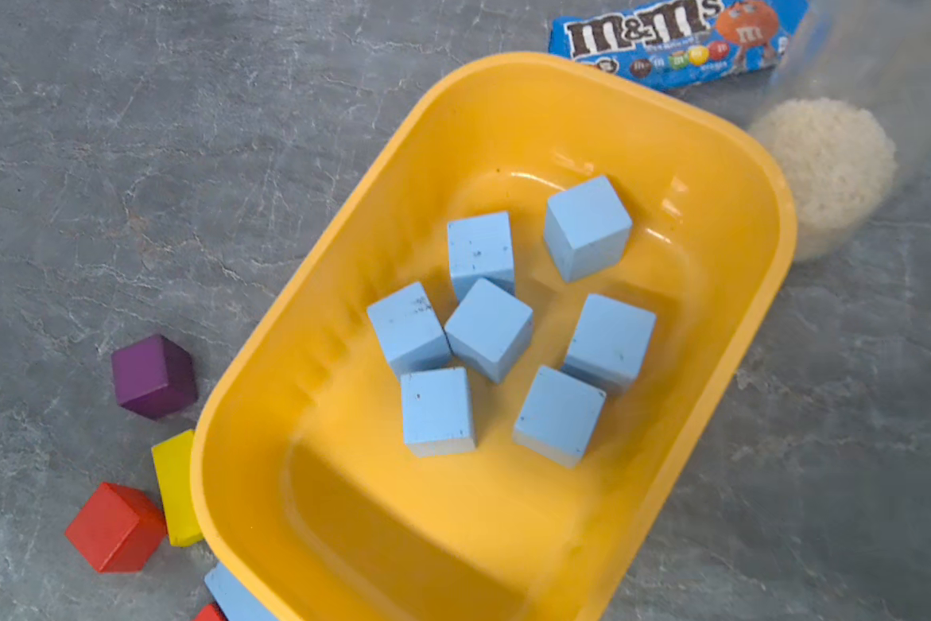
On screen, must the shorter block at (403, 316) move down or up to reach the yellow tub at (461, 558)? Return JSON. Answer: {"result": "down"}
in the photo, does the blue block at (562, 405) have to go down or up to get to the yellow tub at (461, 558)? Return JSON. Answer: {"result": "down"}
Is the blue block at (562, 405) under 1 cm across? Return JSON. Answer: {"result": false}
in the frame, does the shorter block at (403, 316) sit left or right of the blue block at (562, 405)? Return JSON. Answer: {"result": "left"}
